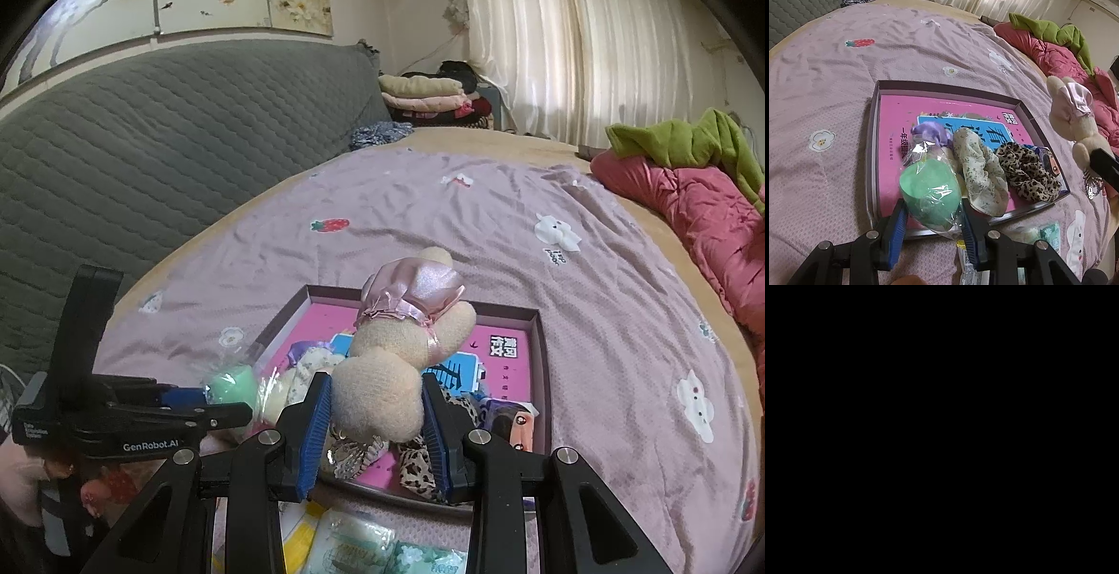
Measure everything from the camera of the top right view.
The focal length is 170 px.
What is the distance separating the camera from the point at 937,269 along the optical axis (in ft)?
0.446

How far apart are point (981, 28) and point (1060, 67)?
1.555 feet

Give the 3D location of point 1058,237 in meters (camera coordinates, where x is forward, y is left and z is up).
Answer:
(0.176, -0.179, -0.136)

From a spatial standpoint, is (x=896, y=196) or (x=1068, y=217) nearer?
(x=896, y=196)

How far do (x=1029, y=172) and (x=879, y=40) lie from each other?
17.87 inches

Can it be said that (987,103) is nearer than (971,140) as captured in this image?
No

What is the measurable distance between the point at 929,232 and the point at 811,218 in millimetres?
128

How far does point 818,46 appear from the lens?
28.0cm

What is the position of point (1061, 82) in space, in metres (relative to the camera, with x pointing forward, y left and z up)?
(0.128, -0.118, 0.064)

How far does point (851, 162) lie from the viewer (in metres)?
0.177

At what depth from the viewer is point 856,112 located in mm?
219

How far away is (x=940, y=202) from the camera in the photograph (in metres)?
0.097

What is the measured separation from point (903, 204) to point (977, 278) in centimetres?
12.9

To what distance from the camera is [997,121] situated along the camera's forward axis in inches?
12.25

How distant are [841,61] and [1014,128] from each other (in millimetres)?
388

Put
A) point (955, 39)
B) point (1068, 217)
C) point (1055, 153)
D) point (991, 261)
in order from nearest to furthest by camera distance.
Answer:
point (991, 261) → point (1068, 217) → point (1055, 153) → point (955, 39)

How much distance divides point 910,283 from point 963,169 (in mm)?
122

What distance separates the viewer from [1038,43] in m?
0.746

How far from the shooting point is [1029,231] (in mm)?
167

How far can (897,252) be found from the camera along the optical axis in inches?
2.81

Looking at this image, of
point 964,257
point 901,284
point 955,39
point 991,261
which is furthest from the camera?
point 955,39

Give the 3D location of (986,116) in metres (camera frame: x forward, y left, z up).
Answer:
(0.308, -0.082, 0.050)
